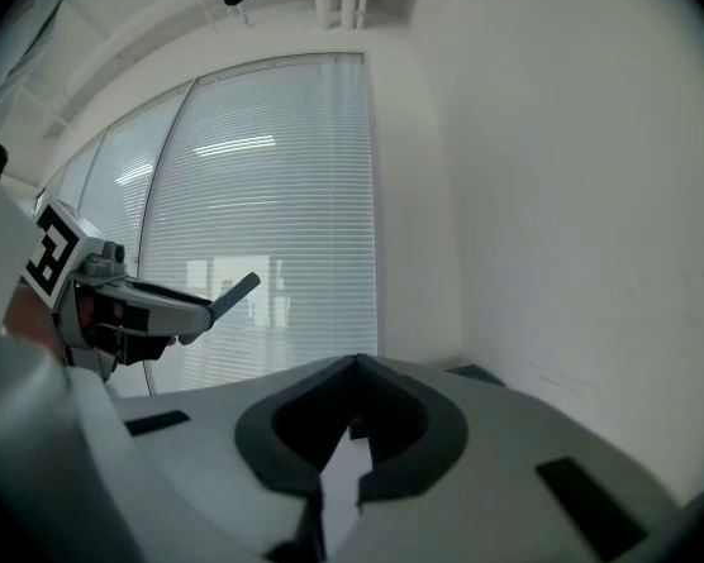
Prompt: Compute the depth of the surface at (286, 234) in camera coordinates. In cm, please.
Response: 63.3 cm

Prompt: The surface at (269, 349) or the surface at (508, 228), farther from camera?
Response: the surface at (269, 349)

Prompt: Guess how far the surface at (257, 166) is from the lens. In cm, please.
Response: 62.7 cm

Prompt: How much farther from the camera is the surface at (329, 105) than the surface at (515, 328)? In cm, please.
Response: 26.3 cm

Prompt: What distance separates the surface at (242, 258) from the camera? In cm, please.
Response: 62.9 cm

